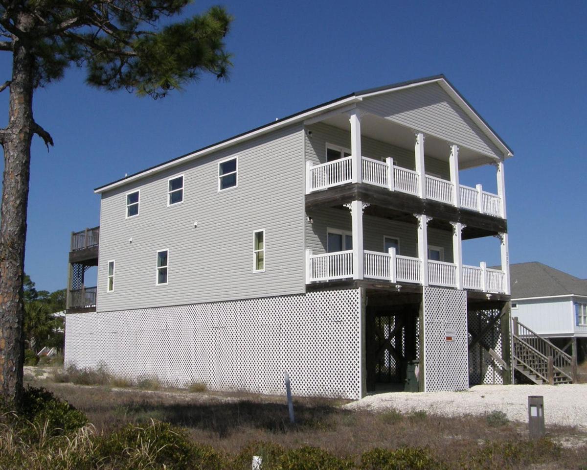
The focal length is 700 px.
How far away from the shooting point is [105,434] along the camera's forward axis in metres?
10.2

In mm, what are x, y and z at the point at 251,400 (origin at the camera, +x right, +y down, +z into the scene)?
(-1192, 4720, 19953)

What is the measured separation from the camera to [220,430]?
1306 cm

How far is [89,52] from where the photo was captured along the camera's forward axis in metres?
14.6

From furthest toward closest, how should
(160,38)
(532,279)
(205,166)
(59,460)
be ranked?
(532,279), (205,166), (160,38), (59,460)

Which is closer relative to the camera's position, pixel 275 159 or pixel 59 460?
pixel 59 460

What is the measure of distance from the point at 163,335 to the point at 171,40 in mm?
17770

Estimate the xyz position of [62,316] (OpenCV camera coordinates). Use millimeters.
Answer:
(-15578, 5468, 47281)

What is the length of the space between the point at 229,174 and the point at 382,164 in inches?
251

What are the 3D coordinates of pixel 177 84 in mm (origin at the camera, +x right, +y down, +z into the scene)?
(-2067, -2676, 12453)

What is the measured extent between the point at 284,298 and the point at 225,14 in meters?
11.8

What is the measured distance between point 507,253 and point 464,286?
3.24 m

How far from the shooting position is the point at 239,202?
84.0ft

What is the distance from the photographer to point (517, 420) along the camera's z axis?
14.8 m

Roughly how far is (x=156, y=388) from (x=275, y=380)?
204 inches

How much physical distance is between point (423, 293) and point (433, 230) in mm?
5785

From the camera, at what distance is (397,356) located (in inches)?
1056

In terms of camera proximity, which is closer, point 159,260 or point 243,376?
point 243,376

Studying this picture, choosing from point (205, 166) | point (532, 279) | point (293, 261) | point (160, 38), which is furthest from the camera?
point (532, 279)

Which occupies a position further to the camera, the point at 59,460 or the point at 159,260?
the point at 159,260

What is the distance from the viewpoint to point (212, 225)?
26.7 m

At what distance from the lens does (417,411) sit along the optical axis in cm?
1587

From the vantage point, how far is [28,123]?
39.8 feet
